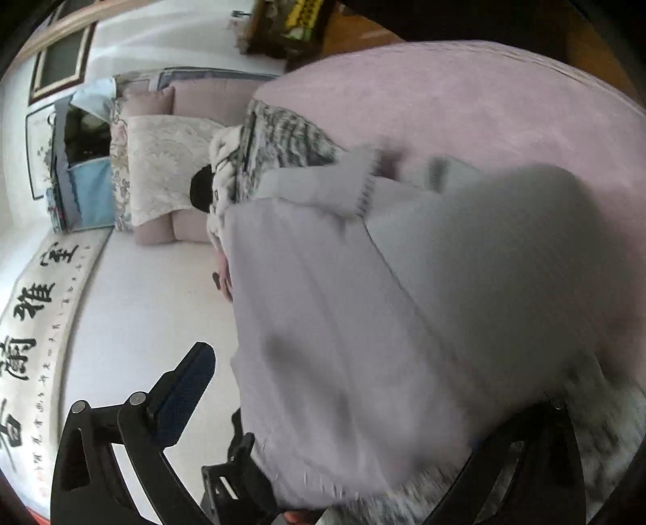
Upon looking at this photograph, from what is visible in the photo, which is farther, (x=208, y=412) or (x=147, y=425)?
(x=208, y=412)

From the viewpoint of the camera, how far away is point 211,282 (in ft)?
3.582

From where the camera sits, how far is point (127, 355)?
70.9 centimetres

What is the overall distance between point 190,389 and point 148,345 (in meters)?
0.968

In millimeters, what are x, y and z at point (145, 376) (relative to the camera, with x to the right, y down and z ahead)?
(-640, 379, 683)

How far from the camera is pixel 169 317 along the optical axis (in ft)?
2.944

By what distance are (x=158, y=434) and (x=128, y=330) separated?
106.4cm

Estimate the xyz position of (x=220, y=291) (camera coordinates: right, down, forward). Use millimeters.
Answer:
(-454, 85, 1065)

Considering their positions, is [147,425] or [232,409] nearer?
[147,425]

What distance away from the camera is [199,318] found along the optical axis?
93.7 centimetres

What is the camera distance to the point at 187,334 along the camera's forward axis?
2.842 feet

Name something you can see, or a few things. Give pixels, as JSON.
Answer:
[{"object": "calligraphy scroll", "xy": [36, 315]}, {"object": "pink bedspread", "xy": [484, 101]}, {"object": "cream patterned cushion", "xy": [161, 161]}]

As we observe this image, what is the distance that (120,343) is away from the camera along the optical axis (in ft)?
2.396

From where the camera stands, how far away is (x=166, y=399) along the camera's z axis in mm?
62

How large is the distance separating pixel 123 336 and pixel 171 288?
33.5 centimetres

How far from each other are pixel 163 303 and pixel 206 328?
0.822 feet

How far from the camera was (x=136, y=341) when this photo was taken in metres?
0.766
